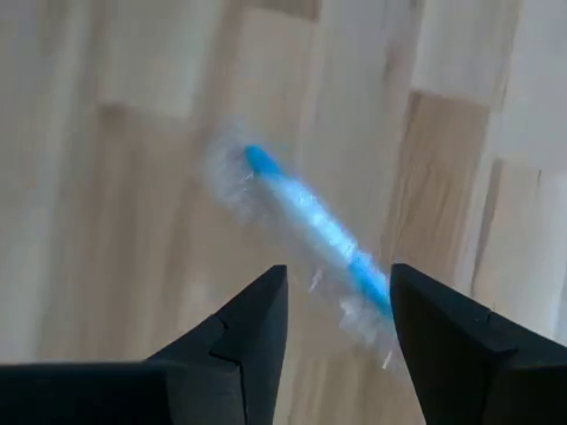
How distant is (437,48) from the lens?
0.537 ft

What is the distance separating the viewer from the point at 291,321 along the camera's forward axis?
16.5cm

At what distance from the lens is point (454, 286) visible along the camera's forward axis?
169 mm

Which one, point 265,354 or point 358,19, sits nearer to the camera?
point 265,354

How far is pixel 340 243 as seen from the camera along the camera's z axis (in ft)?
0.537

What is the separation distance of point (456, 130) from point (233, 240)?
11.0cm

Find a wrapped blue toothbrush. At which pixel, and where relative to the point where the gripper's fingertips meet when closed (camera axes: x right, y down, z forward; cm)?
[307,229], offset (-0.7, -1.1, 5.5)

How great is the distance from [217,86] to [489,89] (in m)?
0.120

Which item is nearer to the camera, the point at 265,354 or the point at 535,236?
the point at 265,354

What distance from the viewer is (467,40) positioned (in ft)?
0.539

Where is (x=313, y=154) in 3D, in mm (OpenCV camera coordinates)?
(13, -25, 162)

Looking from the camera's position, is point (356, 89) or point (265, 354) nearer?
point (265, 354)

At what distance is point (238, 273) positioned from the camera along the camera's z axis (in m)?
0.162

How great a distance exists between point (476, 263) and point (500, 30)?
10.7 cm

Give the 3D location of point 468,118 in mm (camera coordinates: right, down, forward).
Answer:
(83, -42, 166)

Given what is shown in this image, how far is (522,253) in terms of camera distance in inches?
6.72

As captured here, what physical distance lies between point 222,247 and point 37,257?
0.072 metres

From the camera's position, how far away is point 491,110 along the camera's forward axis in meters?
0.167
